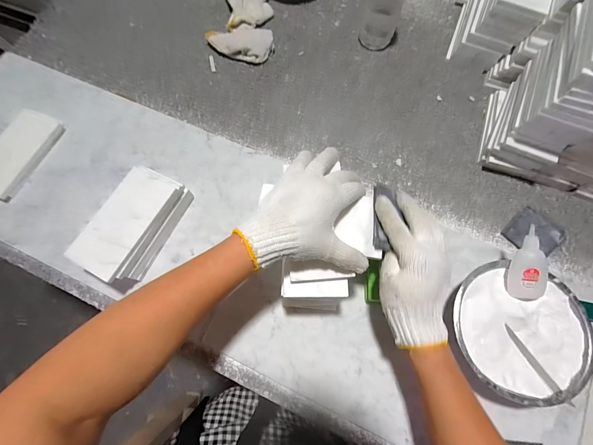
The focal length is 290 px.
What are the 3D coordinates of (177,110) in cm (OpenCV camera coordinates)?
(-22.0, -20.7, 54.2)

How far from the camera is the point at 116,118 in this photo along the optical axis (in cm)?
53.0

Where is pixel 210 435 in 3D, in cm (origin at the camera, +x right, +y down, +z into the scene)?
(-12.4, 30.7, 42.4)

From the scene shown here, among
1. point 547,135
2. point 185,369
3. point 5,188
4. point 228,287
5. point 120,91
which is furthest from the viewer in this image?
point 185,369

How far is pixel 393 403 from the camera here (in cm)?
37.8

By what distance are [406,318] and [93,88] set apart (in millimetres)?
663

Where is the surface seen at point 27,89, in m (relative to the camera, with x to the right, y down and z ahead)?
(-0.512, -0.254, 0.559)

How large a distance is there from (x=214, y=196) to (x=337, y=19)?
1.514 feet

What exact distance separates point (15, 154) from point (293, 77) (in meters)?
0.490

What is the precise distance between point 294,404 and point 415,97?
552 mm

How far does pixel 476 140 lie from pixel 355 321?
384 millimetres

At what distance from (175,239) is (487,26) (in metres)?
0.623

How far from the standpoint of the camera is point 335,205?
30.8 cm

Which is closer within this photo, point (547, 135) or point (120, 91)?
point (547, 135)

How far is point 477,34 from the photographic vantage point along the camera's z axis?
20.16 inches

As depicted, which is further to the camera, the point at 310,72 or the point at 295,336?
the point at 310,72

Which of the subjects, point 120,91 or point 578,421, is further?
point 120,91

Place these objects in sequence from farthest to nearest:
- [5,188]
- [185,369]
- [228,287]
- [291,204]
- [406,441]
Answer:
[185,369], [5,188], [406,441], [291,204], [228,287]

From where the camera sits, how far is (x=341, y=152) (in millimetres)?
514

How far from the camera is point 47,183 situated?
1.595ft

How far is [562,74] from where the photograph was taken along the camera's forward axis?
1.205ft

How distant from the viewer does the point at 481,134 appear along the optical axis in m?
0.520

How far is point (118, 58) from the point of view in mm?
593
